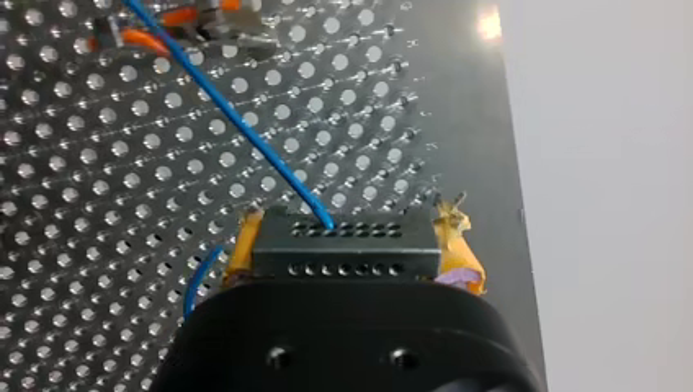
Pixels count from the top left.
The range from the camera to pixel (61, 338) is 33.3 cm.
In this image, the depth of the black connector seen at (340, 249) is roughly 11.0 cm.
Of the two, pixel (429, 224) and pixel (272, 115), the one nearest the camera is pixel (429, 224).
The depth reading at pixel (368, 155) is 30.3 cm.
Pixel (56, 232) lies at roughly 31.3 cm from the camera.
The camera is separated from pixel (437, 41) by 28.4 cm.
